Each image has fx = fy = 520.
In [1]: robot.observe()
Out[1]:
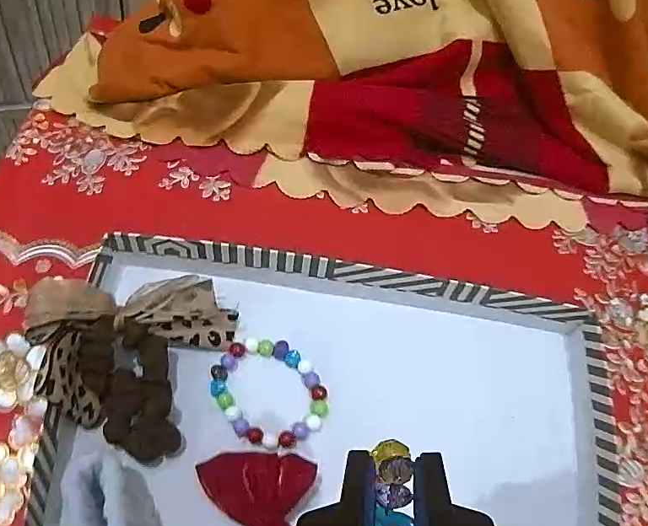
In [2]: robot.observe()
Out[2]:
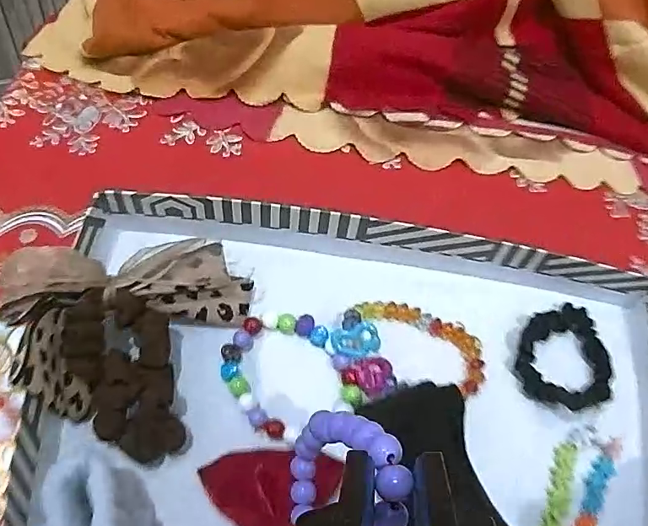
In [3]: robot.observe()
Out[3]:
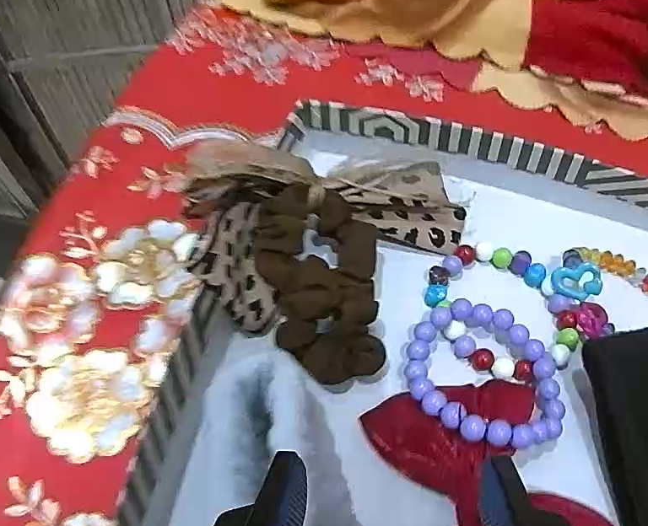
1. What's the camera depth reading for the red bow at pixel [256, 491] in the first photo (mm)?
About 254 millimeters
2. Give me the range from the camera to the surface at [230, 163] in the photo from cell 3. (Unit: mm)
About 208 millimeters
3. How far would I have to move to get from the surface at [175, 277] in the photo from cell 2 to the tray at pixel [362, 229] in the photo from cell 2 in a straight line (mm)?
About 97 millimeters
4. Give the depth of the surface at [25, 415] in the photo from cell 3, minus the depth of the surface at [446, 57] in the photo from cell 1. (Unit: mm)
-211 millimeters
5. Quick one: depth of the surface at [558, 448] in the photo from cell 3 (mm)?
About 187 millimeters
